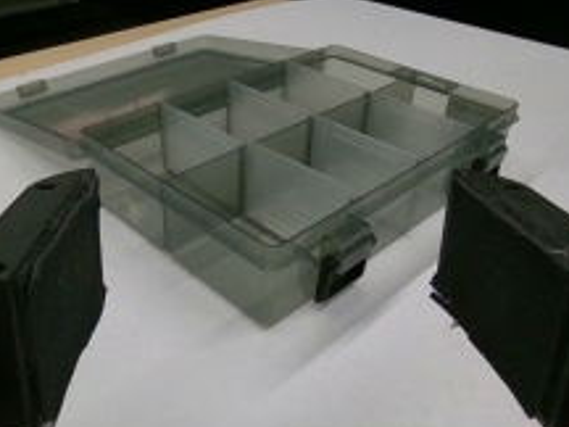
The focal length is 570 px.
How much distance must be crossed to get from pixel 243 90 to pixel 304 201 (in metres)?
0.10

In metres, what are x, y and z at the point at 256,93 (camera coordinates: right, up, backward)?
(-0.016, 0.066, -0.316)

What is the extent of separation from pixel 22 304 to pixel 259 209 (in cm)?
20.7

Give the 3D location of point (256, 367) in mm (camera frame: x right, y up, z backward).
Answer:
(-11, -57, -210)

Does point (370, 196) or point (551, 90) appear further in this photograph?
point (551, 90)

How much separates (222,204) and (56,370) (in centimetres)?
19.4

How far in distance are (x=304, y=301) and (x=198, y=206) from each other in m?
0.06

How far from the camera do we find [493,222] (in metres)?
0.09

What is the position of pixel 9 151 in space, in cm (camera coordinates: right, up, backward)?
(-16.5, 3.7, -32.9)

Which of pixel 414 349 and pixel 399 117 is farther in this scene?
pixel 399 117

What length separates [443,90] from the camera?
34.8 cm

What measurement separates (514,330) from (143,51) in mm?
415

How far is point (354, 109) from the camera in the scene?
0.32m

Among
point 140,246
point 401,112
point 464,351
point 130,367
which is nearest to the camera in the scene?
point 130,367

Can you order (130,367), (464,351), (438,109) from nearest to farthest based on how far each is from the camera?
(130,367) → (464,351) → (438,109)

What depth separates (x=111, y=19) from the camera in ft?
4.07

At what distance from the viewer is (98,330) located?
8.60 inches

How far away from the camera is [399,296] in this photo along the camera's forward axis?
0.814ft

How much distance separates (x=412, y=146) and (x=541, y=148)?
0.11 metres

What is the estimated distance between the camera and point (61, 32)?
1.15 m

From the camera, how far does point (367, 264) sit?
26.4 cm

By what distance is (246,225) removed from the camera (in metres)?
0.28

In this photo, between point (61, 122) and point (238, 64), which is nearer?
point (61, 122)
